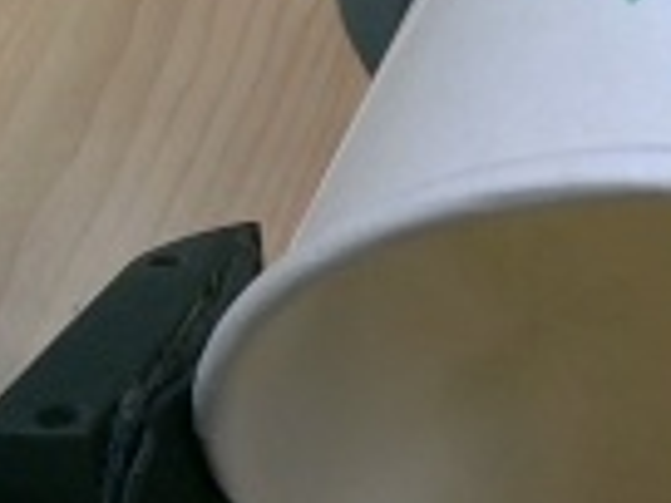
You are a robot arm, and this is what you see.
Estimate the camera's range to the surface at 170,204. 28.4 centimeters.
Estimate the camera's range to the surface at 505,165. 5.9 centimeters.
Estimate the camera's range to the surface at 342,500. 8.4 centimeters.
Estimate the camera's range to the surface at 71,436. 7.3 centimeters.
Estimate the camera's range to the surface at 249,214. 28.4 centimeters.
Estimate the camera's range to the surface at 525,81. 6.5 centimeters.
